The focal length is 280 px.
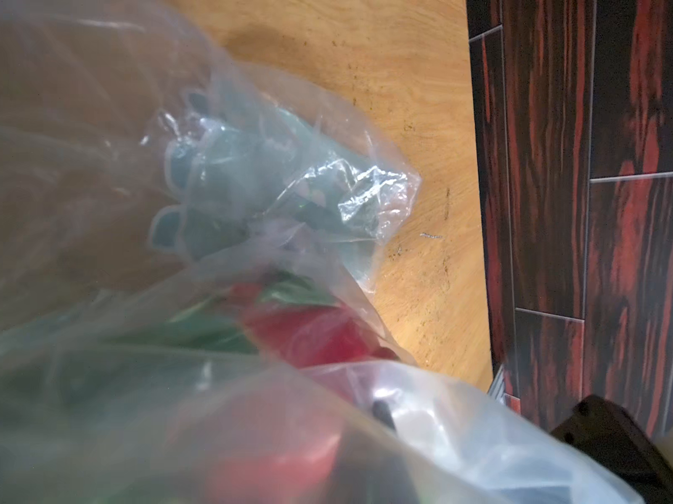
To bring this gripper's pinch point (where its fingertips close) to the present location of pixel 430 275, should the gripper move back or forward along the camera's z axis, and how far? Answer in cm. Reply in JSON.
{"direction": "forward", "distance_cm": 26.9}

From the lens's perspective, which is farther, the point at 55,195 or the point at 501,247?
the point at 501,247

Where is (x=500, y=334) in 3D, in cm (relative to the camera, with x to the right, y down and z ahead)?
(35.2, 16.4, 57.1)

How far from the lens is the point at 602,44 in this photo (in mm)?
336

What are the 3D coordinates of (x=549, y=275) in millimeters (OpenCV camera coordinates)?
(377, 39, 467)

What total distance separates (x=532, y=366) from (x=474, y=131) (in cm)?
45.8

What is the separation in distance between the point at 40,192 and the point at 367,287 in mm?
217

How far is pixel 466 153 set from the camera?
0.420 metres

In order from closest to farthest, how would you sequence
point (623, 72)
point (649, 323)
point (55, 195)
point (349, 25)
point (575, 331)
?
1. point (55, 195)
2. point (349, 25)
3. point (623, 72)
4. point (649, 323)
5. point (575, 331)

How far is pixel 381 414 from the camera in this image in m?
0.116

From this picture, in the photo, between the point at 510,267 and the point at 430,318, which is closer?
the point at 430,318

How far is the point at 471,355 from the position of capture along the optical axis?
0.481 m

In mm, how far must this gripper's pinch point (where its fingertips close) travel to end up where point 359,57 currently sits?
263

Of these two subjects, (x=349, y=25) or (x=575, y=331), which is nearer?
(x=349, y=25)

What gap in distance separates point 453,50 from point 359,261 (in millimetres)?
317

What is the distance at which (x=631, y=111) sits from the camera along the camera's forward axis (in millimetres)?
335

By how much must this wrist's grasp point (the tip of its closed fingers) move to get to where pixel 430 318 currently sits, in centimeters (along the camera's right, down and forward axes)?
(11.9, 3.2, 27.6)

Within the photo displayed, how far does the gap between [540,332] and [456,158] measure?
1.211ft

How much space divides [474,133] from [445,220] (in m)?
0.160

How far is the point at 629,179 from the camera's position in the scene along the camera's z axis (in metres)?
0.356

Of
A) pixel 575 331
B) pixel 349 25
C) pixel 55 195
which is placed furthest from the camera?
pixel 575 331

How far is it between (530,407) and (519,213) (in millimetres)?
414

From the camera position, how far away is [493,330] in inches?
22.85

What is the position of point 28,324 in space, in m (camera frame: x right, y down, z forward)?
(-0.125, 0.028, 0.128)

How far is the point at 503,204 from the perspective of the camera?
0.482m

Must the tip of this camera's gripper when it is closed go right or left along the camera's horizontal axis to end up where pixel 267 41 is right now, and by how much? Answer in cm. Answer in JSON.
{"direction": "left", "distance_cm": 5.2}

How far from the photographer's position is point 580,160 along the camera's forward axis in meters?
0.387
